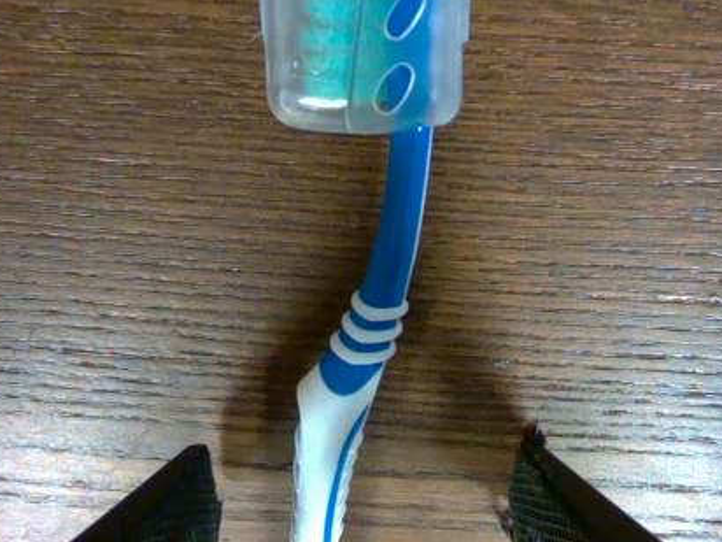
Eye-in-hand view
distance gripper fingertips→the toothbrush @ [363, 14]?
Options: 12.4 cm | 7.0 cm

7.0 cm

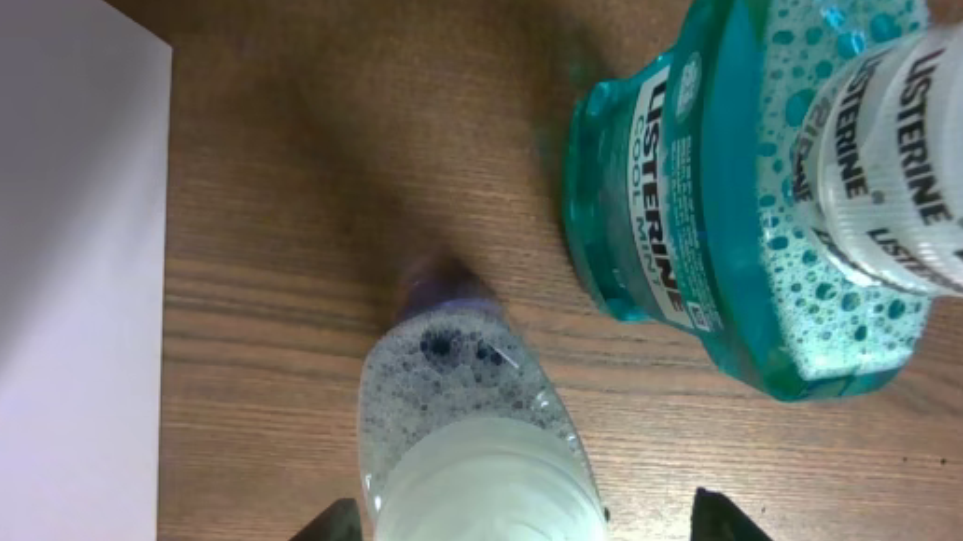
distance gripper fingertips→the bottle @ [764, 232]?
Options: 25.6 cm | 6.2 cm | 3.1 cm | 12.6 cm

6.2 cm

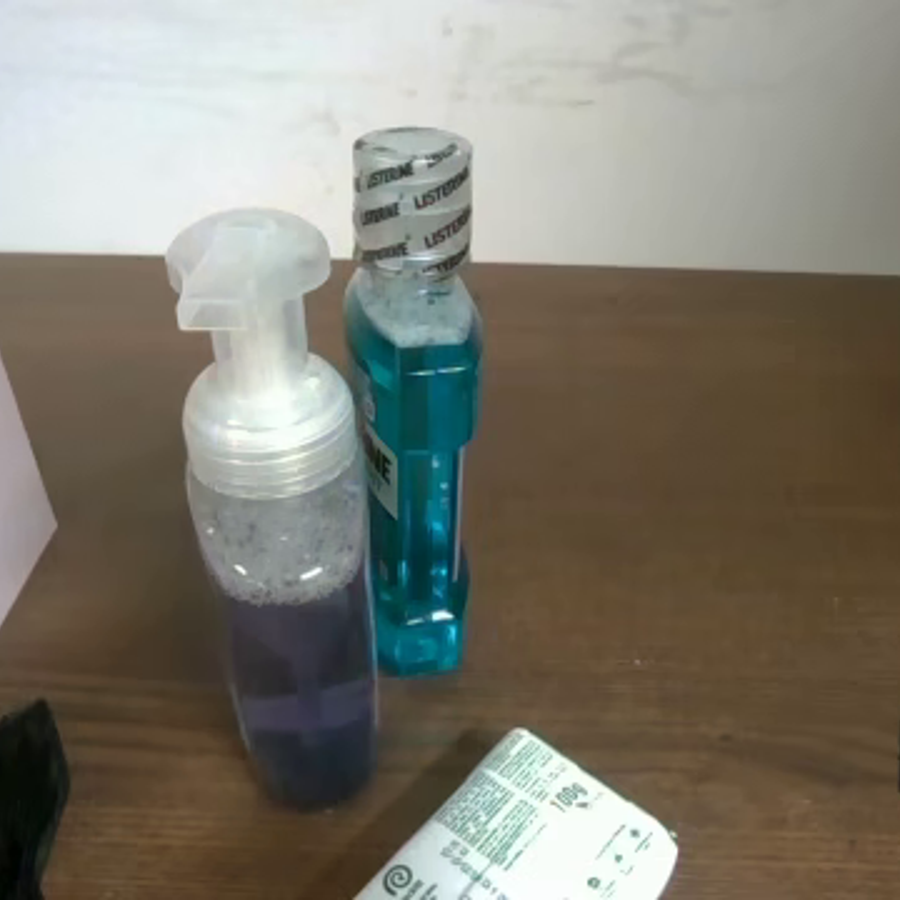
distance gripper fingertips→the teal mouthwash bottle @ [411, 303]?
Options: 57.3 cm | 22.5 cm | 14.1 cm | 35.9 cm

14.1 cm

